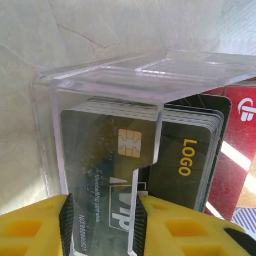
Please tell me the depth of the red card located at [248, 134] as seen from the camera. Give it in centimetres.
9.5 cm.
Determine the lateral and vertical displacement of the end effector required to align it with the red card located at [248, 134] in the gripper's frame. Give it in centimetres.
6.4 cm to the right, 2.6 cm up.
